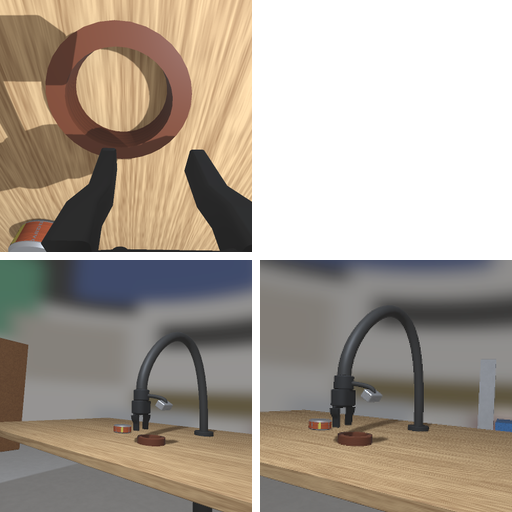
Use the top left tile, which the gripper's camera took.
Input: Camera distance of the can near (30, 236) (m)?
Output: Looks like 0.222 m.
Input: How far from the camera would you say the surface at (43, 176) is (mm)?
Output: The camera is 194 mm from the surface at (43, 176).
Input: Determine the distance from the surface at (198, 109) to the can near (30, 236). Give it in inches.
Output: Around 10.5 in, point to point.
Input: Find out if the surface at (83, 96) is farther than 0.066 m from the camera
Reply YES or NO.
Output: YES
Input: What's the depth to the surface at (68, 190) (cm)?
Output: Estimated at 20.6 cm.
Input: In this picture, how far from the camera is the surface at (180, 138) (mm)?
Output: Approximately 154 mm.
